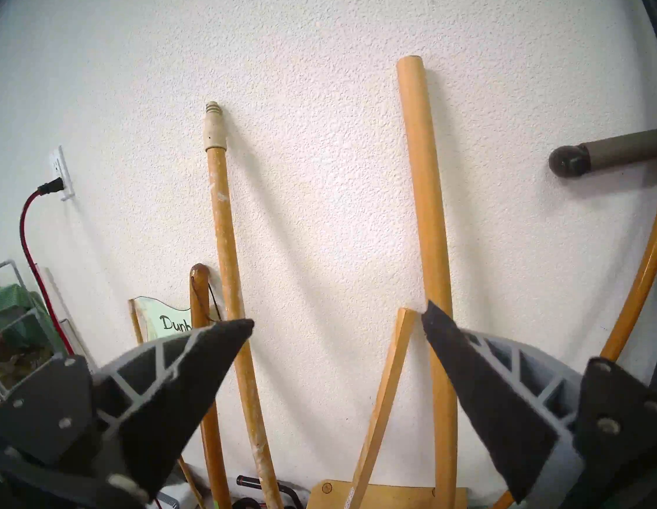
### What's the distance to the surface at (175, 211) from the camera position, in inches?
18.9 inches

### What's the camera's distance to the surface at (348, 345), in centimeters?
48.1 centimeters

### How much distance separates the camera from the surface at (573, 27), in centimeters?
23.2 centimeters

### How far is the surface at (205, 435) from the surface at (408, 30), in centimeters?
66.0 centimeters

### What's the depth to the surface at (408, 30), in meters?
0.291 meters

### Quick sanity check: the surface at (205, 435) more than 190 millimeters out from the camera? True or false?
true

